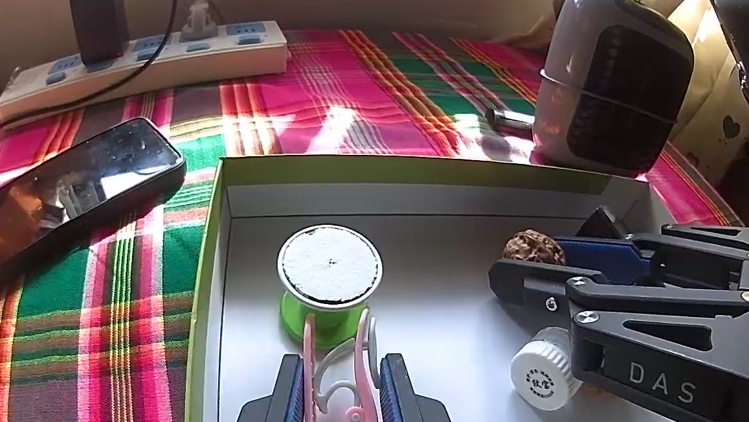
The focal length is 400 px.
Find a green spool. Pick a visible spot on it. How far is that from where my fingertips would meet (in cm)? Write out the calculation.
Where the fingertips would meet: at (339, 368), depth ≈ 13.1 cm
Green spool: at (327, 267), depth ≈ 12.8 cm
Forward = object depth − fingertip depth = 12.8 − 13.1 = -0.3 cm
Right of the fingertips ≈ -0.4 cm
Down from the fingertips ≈ -3.4 cm
Total distance = √(forward² + right² + down²) = √((-0.3)² + (-0.4)² + (-3.4)²) = 3.4 cm
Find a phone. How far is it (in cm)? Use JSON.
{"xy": [122, 168], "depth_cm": 18.6}
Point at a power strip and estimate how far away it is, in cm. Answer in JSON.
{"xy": [234, 50], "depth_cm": 26.6}
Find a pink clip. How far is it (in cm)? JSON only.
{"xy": [364, 413], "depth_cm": 11.3}
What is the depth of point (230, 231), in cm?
17.5
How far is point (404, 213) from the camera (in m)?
0.19
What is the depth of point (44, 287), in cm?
14.8
